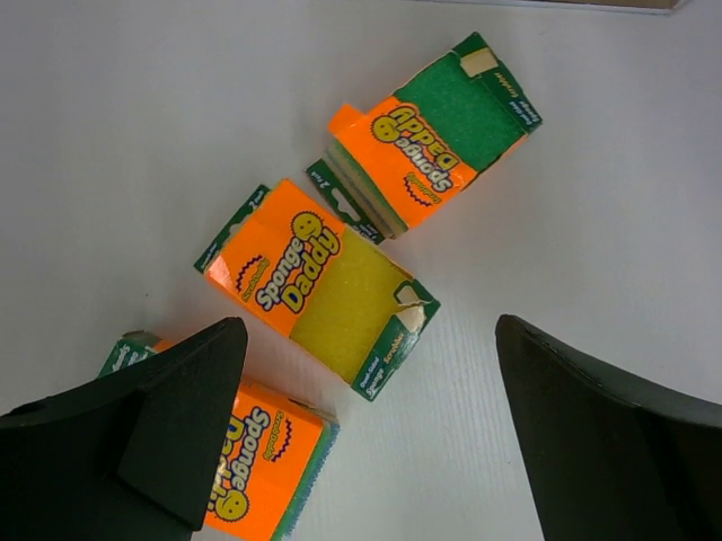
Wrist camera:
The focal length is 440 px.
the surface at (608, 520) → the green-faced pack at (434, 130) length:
22.0 centimeters
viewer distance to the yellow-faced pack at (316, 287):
24.1 centimeters
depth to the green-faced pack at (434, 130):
25.8 centimeters
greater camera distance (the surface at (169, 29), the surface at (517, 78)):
the surface at (517, 78)
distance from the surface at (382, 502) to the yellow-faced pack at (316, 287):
15.5 centimeters
